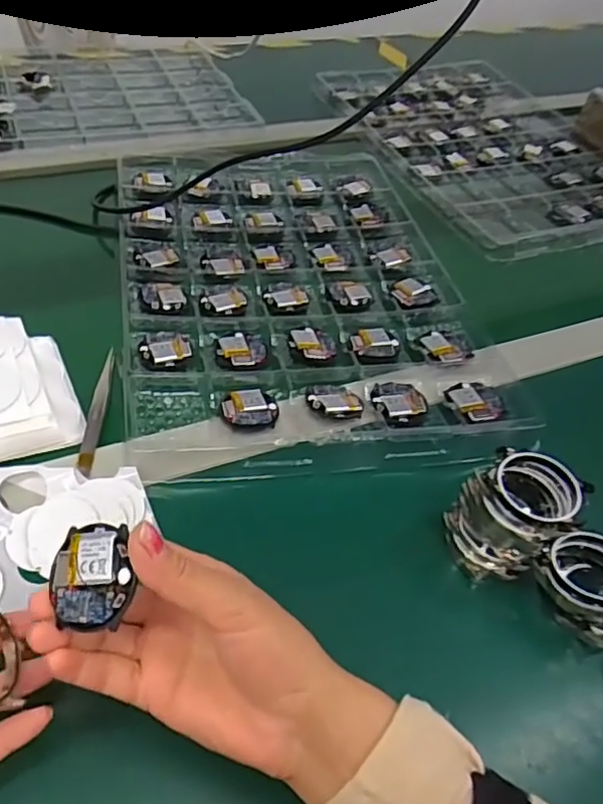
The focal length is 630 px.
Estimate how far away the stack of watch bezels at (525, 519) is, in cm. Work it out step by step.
Edge pixels: (460, 564), (570, 469)
Actual size across the line of sight ≈ 8.6 cm
Apparent size = √((570 − 460)² + (564 − 469)²) = 145 px
Distance = focal length × actual size ÷ apparent size = 630 × 8.6 ÷ 145 = 37.4 cm
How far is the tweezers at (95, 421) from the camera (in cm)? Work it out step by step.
Edge pixels: (113, 349), (82, 474)
Actual size across the line of sight ≈ 9.3 cm
Apparent size = √((113 − 82)² + (474 − 349)²) = 129 px
Distance = focal length × actual size ÷ apparent size = 630 × 9.3 ÷ 129 = 45.4 cm
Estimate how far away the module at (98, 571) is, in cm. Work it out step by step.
Edge pixels: (93, 523), (93, 632)
Actual size across the line of sight ≈ 4.5 cm
Apparent size = 632 − 523 = 109 px
Distance = focal length × actual size ÷ apparent size = 630 × 4.5 ÷ 109 = 26.0 cm
